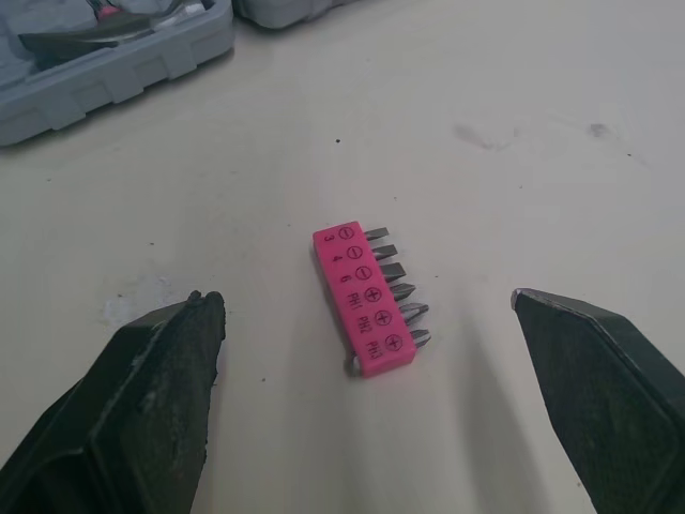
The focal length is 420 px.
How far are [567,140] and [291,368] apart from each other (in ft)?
0.44

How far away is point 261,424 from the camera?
0.352 ft

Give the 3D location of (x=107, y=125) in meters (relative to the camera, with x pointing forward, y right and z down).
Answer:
(0.174, -0.099, -0.054)

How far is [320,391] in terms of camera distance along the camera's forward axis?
0.368ft

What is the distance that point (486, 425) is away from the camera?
0.11 m

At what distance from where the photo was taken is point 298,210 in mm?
147

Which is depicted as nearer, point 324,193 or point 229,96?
point 324,193

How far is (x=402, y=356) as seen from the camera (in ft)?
0.36

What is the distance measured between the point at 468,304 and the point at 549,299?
0.04 metres

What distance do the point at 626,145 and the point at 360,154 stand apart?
10.3 centimetres

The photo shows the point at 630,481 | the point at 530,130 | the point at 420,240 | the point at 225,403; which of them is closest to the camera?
the point at 630,481

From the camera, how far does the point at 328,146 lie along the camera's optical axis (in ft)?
0.54

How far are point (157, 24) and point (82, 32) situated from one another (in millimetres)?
31

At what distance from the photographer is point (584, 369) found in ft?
0.24

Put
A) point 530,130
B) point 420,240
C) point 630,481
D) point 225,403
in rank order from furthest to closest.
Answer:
point 530,130
point 420,240
point 225,403
point 630,481

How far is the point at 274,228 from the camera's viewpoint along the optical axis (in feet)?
0.47

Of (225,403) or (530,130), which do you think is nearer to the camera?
(225,403)

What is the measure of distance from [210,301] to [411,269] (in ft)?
0.21

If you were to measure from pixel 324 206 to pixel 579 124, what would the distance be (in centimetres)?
10.9

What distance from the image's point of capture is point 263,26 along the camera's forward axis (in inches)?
7.98

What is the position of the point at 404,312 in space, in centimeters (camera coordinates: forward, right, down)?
(11.9, 1.7, 1.6)

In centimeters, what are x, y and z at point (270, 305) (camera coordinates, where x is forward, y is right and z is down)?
(12.6, -2.2, 1.5)

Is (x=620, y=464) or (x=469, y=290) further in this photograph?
(x=469, y=290)
